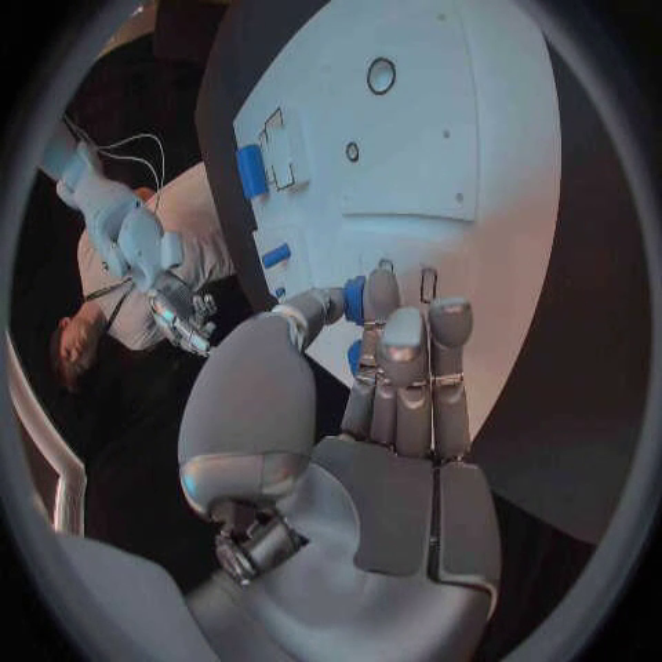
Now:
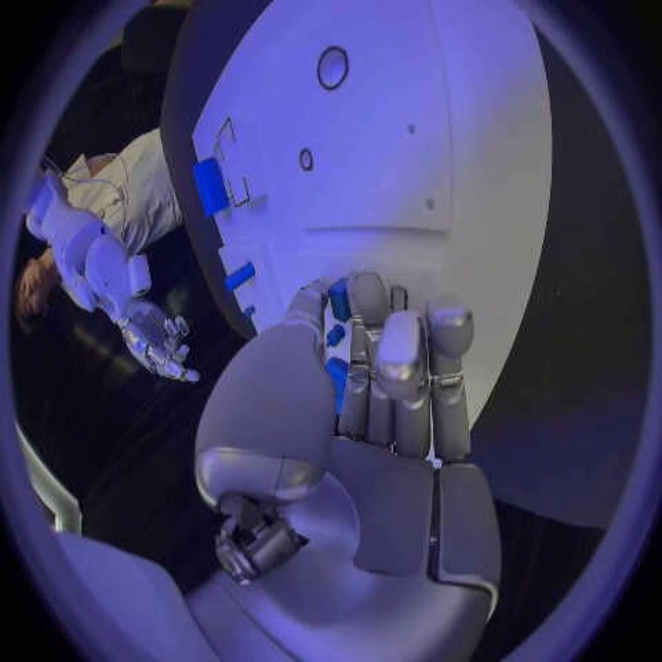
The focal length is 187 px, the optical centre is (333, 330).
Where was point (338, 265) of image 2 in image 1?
[374, 249]
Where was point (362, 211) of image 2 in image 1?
[400, 200]
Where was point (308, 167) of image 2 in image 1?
[354, 158]
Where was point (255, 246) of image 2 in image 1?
[293, 229]
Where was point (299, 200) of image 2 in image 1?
[343, 187]
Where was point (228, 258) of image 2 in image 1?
[262, 240]
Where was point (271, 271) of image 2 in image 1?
[306, 253]
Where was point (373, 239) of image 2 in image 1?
[408, 226]
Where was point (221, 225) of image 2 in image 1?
[258, 209]
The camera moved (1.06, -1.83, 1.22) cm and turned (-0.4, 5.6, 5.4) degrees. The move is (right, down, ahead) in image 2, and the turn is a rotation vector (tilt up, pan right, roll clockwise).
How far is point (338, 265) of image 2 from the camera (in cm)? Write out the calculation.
In image 1: (374, 249)
Lens distortion: too large to triangulate
Depth ≈ 13.8 cm
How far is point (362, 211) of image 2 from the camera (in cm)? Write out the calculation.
In image 1: (400, 200)
Lens distortion: too large to triangulate
Depth ≈ 10.0 cm
